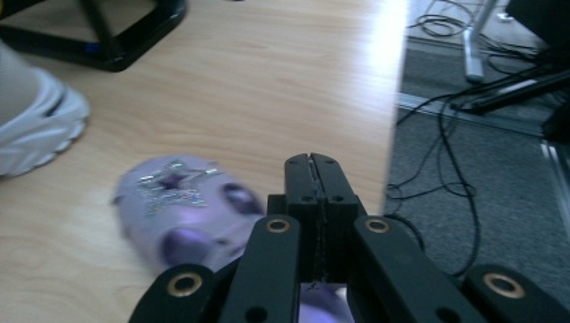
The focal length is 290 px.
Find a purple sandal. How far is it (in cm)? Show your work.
Location: (182, 202)
Endpoints: (138, 252), (229, 174)
Apparent span = sqrt((229 - 138)^2 + (252 - 174)^2) = 120 px
Actual span ≈ 6.1 cm
Distance from the camera = focal length * actual span / apparent span = 290 * 6.1 / 120 = 14.7 cm
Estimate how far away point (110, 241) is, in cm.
18.7
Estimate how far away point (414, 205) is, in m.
0.92
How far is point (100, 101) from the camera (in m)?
0.28
